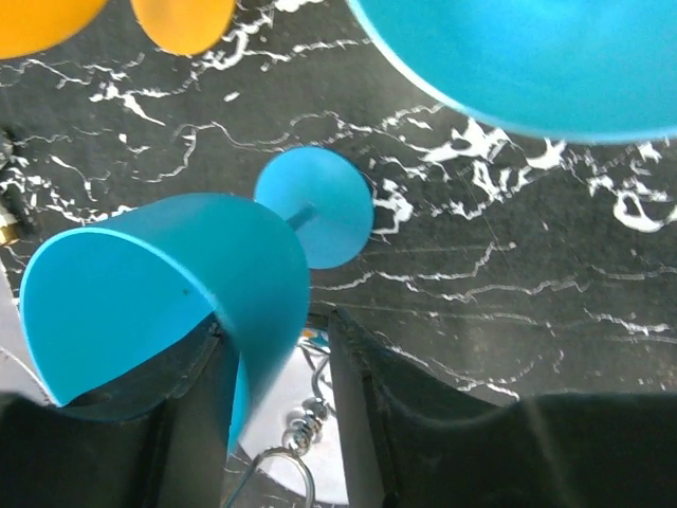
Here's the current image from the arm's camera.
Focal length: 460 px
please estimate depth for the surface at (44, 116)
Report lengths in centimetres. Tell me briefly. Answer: From where the picture was taken, the surface at (44, 116) is about 32.4 centimetres away.
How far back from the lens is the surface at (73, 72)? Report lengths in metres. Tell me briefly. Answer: Relative to the camera, the surface at (73, 72) sits at a depth of 0.301 metres.
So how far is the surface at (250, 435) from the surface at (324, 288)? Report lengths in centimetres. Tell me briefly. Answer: Measured point to point, the surface at (250, 435) and the surface at (324, 288) are 13.6 centimetres apart.
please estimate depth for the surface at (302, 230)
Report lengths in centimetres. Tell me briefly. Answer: Along the camera's viewing axis, the surface at (302, 230) is 27.5 centimetres out.
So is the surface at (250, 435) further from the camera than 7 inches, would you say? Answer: yep
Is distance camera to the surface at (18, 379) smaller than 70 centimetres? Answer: yep
